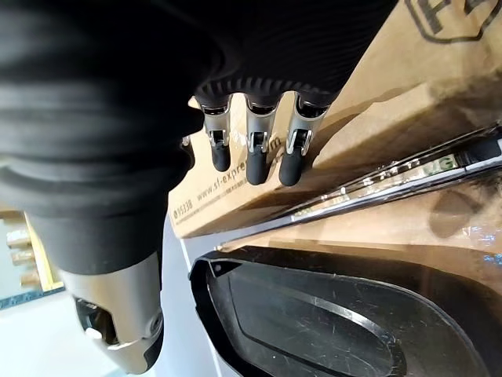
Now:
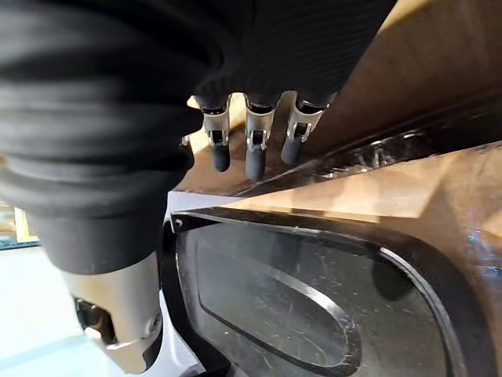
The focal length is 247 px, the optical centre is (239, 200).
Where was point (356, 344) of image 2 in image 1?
[400, 356]
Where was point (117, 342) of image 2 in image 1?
on the gripper
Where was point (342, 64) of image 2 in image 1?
on the gripper
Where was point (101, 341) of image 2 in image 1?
on the gripper
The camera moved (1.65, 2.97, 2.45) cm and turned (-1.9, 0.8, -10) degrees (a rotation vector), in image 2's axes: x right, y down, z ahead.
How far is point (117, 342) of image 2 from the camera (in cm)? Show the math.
Same point in image 1: it moves with the camera, so can't triangulate
Depth ≈ 7.8 cm
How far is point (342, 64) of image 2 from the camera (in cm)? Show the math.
Same point in image 1: it moves with the camera, so can't triangulate
Depth ≈ 7.7 cm
